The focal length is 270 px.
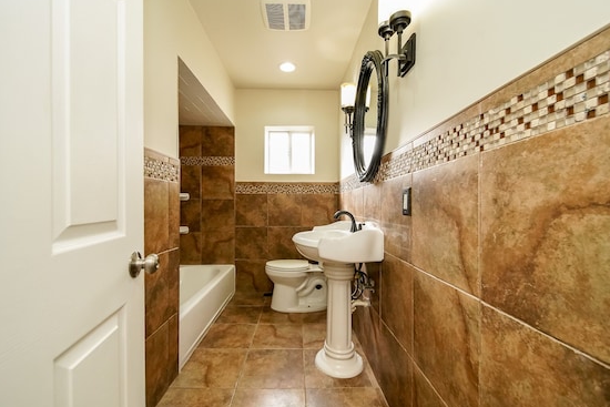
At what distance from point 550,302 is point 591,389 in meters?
0.14

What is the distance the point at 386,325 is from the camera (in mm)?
1364

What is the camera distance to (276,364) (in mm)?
1676

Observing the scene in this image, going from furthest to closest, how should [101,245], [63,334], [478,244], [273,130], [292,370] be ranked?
[273,130], [292,370], [478,244], [101,245], [63,334]

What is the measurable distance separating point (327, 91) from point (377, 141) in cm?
173

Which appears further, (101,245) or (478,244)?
(478,244)

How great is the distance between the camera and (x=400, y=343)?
1179mm

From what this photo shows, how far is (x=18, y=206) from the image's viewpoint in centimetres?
41

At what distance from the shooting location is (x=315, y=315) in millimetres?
2427

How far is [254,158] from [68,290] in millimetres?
2575

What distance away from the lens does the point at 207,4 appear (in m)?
1.76

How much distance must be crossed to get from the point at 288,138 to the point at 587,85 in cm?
282

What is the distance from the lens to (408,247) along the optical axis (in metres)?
1.13

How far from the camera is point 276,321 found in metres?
2.32

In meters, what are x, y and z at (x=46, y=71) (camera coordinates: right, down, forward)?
(-0.43, -0.22, 0.46)

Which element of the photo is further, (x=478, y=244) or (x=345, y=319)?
(x=345, y=319)

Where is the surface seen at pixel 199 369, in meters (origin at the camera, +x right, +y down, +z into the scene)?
(-0.63, 0.99, 1.63)

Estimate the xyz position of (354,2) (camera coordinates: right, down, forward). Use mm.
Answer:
(310, -1246, 1711)

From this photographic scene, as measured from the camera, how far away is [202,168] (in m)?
2.92

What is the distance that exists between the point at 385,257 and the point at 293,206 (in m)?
1.69

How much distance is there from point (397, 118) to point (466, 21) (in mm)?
537

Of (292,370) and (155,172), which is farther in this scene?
(292,370)

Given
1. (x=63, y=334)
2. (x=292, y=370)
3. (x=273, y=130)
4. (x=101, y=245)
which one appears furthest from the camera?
(x=273, y=130)
